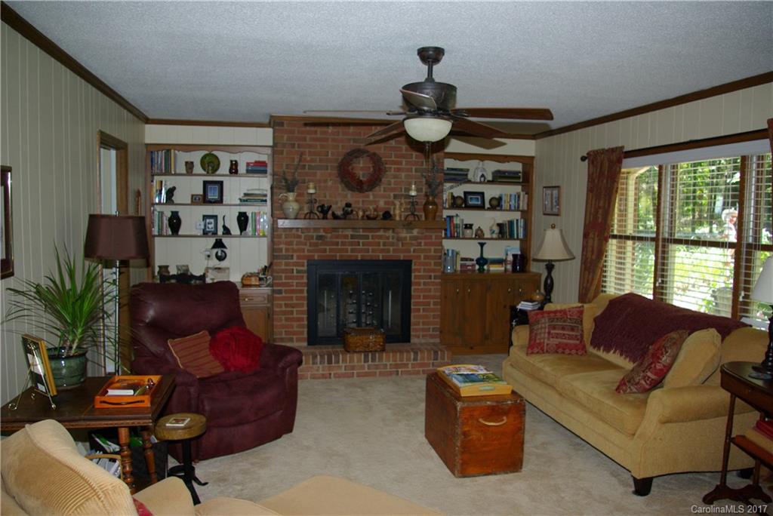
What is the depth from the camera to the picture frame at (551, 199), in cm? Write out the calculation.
Edges: (551, 185), (551, 216)
Real size across the line of sight ≈ 32.6 cm
Size in the image = 216 − 185 = 31 px
Focal length ≈ 580 px
Distance = focal length × real size / size in the image = 580 × 32.6 / 31 = 609.9 cm
